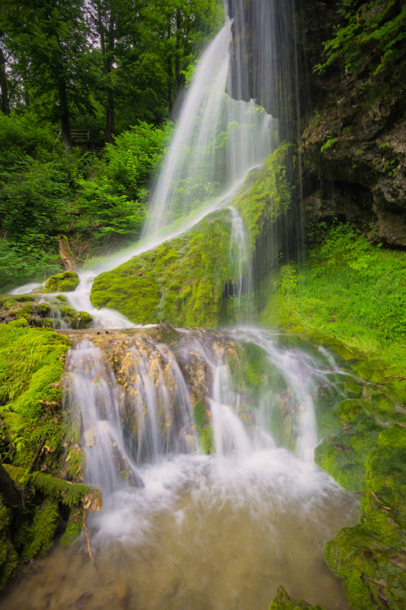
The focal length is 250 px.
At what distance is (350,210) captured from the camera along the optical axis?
7.22 m

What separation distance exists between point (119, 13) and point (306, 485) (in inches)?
985

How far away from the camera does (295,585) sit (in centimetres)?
202

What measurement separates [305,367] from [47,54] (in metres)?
17.6

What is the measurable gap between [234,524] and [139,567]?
0.99 meters

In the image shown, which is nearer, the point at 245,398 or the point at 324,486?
the point at 324,486

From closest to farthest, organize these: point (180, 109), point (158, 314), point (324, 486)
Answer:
point (324, 486), point (158, 314), point (180, 109)

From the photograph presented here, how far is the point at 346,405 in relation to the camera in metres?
3.61

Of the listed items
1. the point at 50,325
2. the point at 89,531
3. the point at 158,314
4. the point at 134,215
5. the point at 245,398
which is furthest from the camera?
the point at 134,215

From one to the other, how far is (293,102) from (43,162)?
1381 centimetres

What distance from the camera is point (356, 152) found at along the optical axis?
18.3ft

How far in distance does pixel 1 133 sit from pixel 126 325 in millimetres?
15324

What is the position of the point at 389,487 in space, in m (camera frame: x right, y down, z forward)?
(1.86, 1.82, 2.45)

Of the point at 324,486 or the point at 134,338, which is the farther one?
the point at 134,338

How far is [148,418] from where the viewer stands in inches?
139

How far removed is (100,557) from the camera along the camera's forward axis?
2.19 metres

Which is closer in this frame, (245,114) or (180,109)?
(245,114)

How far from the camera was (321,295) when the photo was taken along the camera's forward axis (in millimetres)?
6488

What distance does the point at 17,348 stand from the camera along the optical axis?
10.8 feet

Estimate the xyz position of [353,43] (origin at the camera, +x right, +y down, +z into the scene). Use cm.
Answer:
(265, -460, 433)

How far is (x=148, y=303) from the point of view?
268 inches

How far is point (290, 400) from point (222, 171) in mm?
12377

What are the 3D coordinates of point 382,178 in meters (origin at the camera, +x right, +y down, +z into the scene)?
(4.01, -2.81, 5.49)
